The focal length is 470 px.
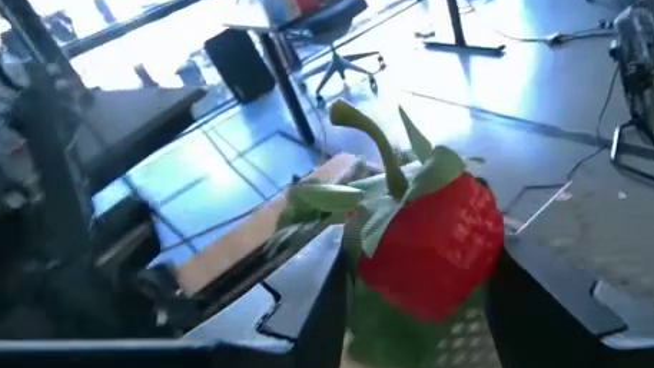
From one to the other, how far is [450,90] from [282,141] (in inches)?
42.38

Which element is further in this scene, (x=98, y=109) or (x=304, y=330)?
(x=98, y=109)

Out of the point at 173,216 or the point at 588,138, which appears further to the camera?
the point at 173,216

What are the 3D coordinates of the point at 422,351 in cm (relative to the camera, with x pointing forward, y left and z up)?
(29.5, -6.2, -10.7)

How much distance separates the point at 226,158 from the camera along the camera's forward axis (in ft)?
9.92

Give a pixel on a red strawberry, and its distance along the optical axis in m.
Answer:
(431, 244), 0.082 m

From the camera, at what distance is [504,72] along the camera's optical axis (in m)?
2.65

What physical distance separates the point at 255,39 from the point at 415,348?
326.1cm

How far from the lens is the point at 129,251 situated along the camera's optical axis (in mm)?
374

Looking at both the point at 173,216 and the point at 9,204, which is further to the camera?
the point at 173,216

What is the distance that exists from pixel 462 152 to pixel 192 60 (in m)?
2.27

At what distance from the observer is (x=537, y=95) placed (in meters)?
2.32

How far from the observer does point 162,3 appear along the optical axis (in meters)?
3.32

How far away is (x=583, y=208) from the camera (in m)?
0.35

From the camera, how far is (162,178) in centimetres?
313.6

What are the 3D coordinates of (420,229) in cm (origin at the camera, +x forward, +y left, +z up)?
(8.4, -1.7, -0.8)

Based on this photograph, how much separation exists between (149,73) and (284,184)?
5.351 ft

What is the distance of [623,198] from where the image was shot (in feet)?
5.16
